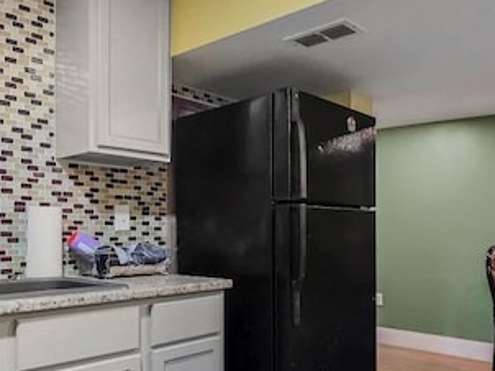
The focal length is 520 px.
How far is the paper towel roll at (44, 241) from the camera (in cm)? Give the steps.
Opposite edges: (44, 205), (44, 277)
True span ≈ 29.5 cm
Span in the image = 277 - 205 = 72 px
Depth = focal length * true span / span in the image = 520 * 29.5 / 72 = 213.1 cm
